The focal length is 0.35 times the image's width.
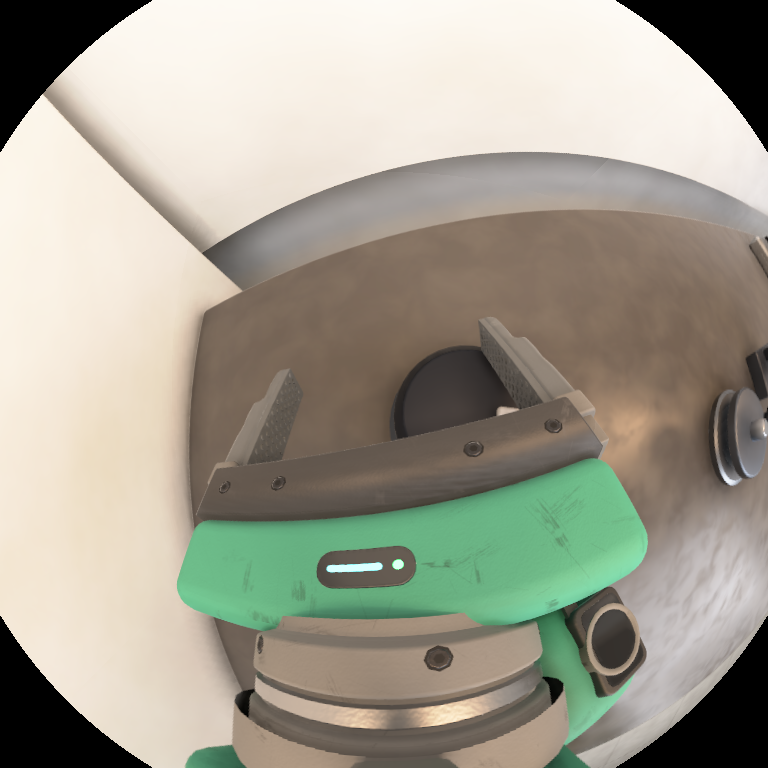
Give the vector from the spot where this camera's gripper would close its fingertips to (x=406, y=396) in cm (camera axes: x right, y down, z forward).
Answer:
(1.2, 2.2, 0.1)

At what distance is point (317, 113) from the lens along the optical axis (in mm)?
204

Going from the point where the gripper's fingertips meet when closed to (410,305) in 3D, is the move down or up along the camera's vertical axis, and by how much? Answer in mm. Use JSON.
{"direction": "up", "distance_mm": 55}

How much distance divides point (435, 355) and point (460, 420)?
4.2 centimetres

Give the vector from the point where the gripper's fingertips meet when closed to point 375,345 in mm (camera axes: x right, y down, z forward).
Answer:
(-8, -18, 76)

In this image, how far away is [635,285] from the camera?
0.181 metres

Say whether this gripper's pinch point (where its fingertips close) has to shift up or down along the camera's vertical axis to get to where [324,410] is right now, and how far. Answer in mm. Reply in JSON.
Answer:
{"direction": "down", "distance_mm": 37}

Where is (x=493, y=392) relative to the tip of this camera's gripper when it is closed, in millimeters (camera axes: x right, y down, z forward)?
(60, 20, -11)

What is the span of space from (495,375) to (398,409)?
2.33 inches

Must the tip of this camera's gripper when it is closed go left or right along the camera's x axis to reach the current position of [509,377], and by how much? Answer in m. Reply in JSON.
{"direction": "right", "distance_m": 0.054}

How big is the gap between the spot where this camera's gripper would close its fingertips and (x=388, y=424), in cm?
7.0

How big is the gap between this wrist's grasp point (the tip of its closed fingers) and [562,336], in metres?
0.156

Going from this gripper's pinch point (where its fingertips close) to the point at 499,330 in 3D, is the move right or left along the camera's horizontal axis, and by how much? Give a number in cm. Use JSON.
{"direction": "right", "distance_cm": 5.6}

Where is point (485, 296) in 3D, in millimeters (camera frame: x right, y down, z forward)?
(89, -77, 218)

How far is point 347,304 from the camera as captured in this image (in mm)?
250

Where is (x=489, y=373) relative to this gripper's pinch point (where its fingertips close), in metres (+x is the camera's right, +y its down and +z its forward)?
(0.059, 0.009, -0.007)

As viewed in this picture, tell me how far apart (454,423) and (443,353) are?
4.2 centimetres

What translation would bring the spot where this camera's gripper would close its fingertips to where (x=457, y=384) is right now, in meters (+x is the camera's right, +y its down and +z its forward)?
(0.041, 0.015, -0.004)

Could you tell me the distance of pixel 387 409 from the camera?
209 mm

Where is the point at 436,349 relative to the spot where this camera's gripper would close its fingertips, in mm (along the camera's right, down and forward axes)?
(42, -13, 62)
